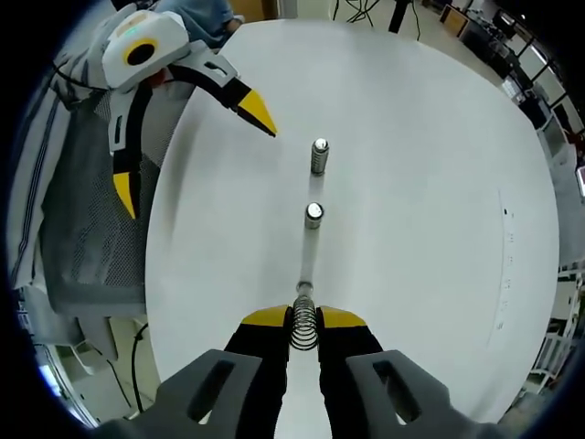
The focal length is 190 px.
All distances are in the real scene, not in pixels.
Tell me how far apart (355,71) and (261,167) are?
0.774 ft

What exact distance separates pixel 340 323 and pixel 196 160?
0.813 feet

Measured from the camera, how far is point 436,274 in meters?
0.19

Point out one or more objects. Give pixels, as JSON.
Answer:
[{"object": "spring", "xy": [303, 331]}]

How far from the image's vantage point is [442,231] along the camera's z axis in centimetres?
20.0

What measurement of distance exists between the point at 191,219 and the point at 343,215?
0.18 meters

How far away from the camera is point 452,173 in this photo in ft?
0.70

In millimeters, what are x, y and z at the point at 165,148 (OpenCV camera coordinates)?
(-224, -124, 247)

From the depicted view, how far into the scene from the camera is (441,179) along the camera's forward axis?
0.692 ft

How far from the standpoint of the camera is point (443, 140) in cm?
22.1

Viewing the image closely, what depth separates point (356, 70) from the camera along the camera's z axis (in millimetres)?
243

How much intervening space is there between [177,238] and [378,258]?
9.50 inches

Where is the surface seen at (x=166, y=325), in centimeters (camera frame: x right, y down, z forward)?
(-18.3, 14.0, 19.0)

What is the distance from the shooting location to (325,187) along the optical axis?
0.694ft

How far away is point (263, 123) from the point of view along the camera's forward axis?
0.499ft

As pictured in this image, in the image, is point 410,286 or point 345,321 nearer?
point 345,321

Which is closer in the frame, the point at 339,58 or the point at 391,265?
the point at 391,265
